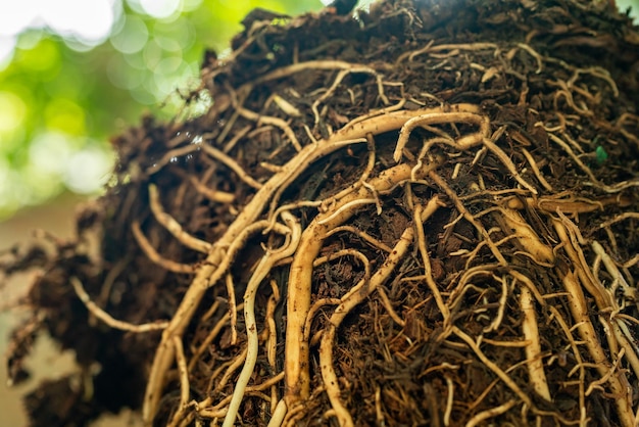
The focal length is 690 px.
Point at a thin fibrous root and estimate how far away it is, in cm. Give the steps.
Pixel: (249, 217)
Opposite edges: (142, 416), (448, 106)
Size in pixels = √((448 - 142)² + (416 - 106)²) = 436 px
True size ≈ 13.0 cm
Depth = focal length · true size / size in pixels = 690 · 13.0 / 436 = 20.6 cm
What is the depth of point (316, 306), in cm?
18.8
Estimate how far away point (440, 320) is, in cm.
18.1
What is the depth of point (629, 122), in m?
0.21
